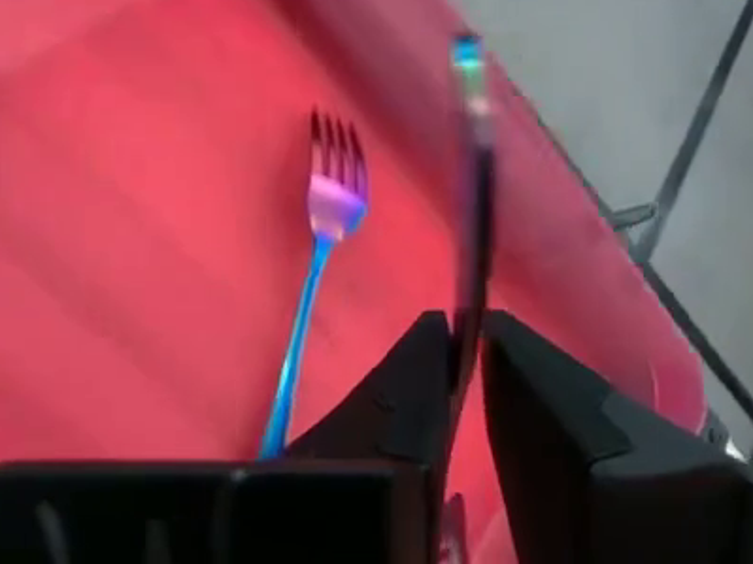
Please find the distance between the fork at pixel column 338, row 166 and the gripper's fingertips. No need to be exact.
5 in
